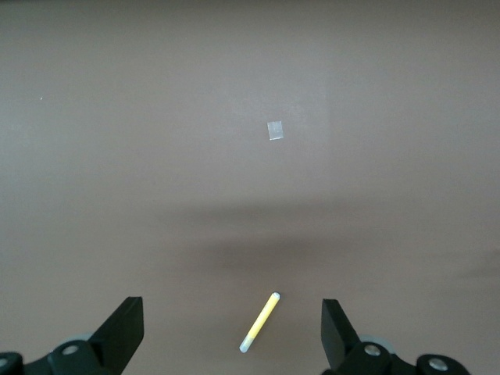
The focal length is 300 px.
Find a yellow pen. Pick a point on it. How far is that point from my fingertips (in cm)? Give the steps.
Where the fingertips would meet: pixel (233, 305), depth ≈ 16.4 cm
Yellow pen: pixel (259, 322), depth ≈ 56.1 cm
Forward = object depth − fingertip depth = 56.1 − 16.4 = 39.7 cm
Right of the fingertips ≈ 2.4 cm
Down from the fingertips ≈ 18.2 cm
Distance = √(forward² + right² + down²) = √(39.7² + 2.4² + 18.2²) = 43.7 cm
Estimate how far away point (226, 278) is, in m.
0.56
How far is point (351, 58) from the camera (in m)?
0.50
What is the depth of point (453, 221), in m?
0.52
